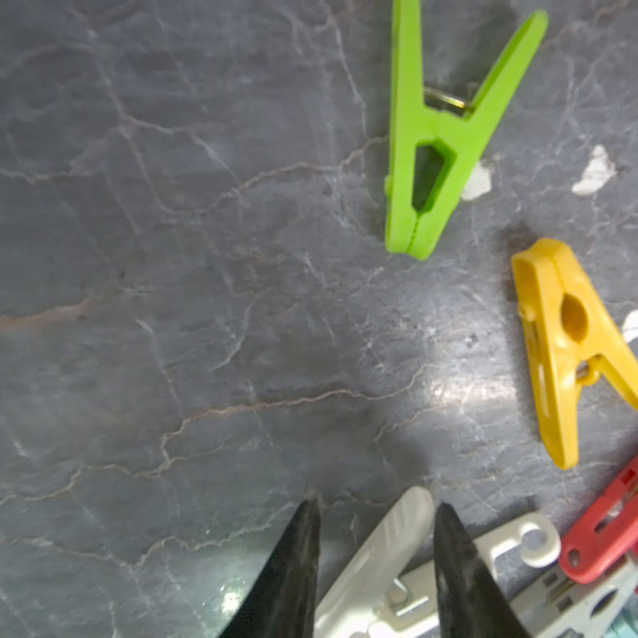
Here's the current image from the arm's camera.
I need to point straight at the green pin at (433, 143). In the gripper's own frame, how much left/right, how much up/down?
1.2 cm to the right; 8.5 cm up.
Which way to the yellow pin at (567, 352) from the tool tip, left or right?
Right.
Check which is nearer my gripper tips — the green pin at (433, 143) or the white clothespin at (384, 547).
The white clothespin.
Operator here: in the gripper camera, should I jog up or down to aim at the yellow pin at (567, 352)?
Up.
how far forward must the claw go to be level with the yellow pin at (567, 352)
~0.8 cm.
